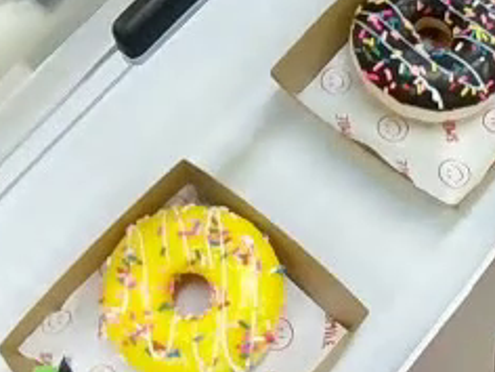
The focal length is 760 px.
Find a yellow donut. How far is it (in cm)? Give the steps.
Location: (189, 352)
Edge pixels: (103, 296), (284, 296)
Apparent span = 284 − 103 = 181 px
Real span ≈ 9.1 cm
Depth = focal length × real span / apparent span = 760 × 9.1 / 181 = 38.2 cm
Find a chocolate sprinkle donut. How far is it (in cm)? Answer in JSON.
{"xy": [435, 43], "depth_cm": 42.0}
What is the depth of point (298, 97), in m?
0.44
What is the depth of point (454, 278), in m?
0.38
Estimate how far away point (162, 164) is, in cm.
43.5
